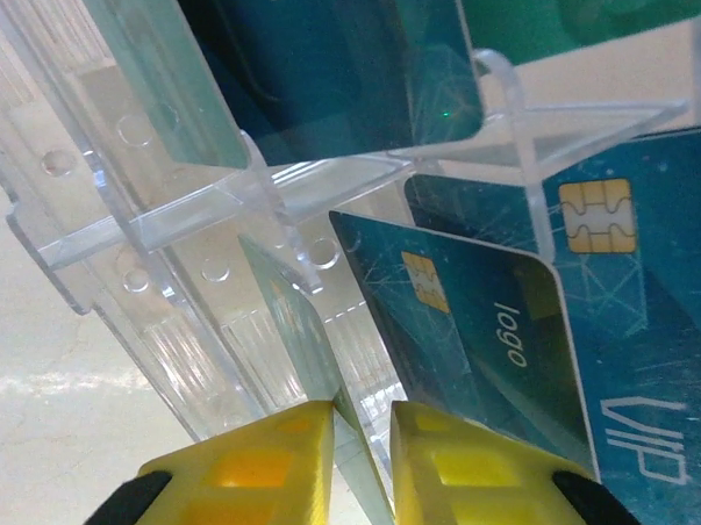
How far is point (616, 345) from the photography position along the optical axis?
0.069 meters

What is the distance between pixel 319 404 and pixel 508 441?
35 mm

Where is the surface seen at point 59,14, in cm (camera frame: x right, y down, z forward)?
(-6.9, -5.9, 10.8)

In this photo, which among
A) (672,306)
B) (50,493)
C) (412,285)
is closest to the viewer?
(672,306)

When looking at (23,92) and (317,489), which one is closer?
(317,489)

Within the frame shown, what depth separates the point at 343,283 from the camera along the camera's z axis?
151 mm

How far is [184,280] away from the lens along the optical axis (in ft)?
0.452

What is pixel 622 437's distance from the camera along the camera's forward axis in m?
0.078

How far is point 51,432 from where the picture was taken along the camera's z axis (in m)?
0.142

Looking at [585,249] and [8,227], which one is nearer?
[585,249]

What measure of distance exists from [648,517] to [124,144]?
14.5 cm

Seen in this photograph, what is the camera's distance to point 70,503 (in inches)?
5.99

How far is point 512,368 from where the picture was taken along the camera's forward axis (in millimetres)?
71

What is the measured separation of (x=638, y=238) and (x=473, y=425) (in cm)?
4.0

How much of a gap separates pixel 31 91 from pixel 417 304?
106 millimetres

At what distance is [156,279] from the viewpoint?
135mm

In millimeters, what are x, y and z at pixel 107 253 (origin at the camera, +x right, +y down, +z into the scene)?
(-69, -2, 129)

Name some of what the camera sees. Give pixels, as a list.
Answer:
- clear plastic rack (161, 271)
